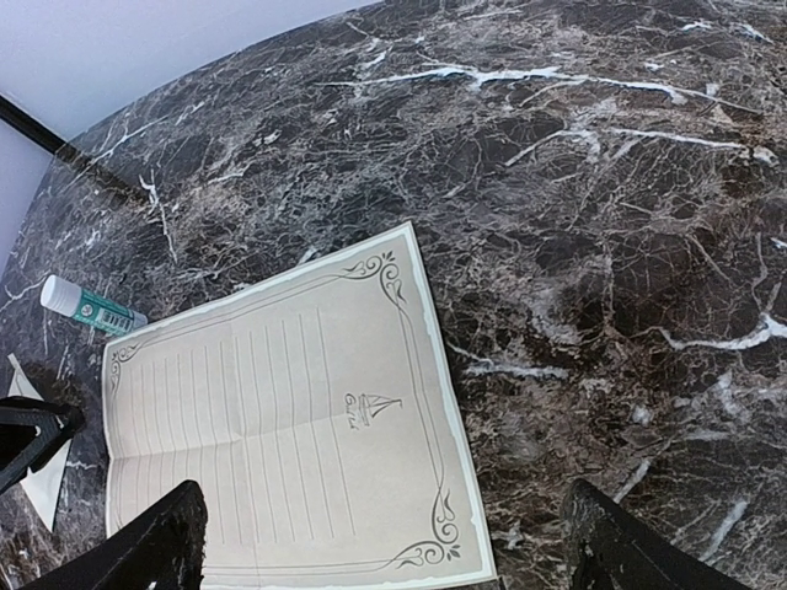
Q: For a person standing where the camera is and facing the same way, which hand, left or right, is farther from the small white-capped bottle at x=64, y=298?
A: Right.
Q: If the robot turned its wrist camera as little as possible so that the small white-capped bottle at x=64, y=298 just slipped out of view, would it turn right or left?
A: Right.
